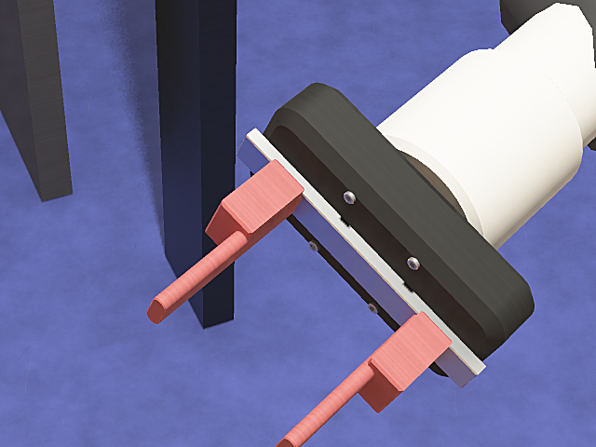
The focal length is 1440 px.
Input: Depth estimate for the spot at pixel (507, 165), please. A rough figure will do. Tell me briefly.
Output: Its depth is about 55 centimetres.
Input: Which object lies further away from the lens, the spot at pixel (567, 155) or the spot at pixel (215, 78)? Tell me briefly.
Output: The more distant is the spot at pixel (215, 78).
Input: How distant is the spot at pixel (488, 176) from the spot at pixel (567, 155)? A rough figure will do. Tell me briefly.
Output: Just about 5 centimetres.
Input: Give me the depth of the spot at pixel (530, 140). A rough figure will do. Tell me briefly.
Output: Roughly 56 centimetres.
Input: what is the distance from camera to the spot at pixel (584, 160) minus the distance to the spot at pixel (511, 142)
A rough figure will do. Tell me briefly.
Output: by 138 centimetres
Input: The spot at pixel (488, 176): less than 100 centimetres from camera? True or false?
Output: true
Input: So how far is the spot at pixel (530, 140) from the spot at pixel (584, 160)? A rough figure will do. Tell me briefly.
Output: approx 141 centimetres
